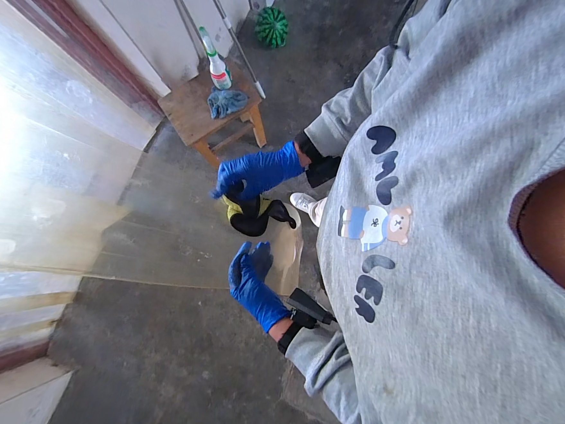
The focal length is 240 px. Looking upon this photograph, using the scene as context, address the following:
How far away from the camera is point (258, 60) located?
1.50 metres

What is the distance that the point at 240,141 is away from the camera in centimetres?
135.1

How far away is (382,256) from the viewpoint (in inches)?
8.29

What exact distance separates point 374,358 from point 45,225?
4.384ft

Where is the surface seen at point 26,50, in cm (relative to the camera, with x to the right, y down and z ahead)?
(-84.9, -53.3, 79.8)

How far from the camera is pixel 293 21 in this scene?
1477mm

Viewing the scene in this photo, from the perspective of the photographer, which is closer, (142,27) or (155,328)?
(142,27)

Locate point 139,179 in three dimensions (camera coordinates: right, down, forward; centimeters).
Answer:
(-75.3, -17.2, 126.9)

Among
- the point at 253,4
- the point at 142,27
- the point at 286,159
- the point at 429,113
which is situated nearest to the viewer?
the point at 429,113

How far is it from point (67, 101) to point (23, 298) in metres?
0.84

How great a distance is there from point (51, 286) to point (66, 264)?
10.8 cm

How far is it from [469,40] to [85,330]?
5.519 ft

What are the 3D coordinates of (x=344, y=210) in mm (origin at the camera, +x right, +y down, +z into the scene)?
(64, -2, 249)

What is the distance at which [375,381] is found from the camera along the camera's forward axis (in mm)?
204

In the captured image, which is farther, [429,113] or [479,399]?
[429,113]

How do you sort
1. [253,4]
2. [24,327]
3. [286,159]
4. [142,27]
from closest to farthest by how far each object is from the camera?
[286,159], [142,27], [24,327], [253,4]

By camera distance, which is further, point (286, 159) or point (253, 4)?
point (253, 4)

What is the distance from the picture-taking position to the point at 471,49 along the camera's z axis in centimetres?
16.2

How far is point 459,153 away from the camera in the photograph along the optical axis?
160 millimetres

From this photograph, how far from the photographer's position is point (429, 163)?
178mm

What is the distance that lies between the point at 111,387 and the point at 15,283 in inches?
24.91

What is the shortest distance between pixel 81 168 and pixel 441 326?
61.08 inches

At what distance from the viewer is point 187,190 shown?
4.471 feet
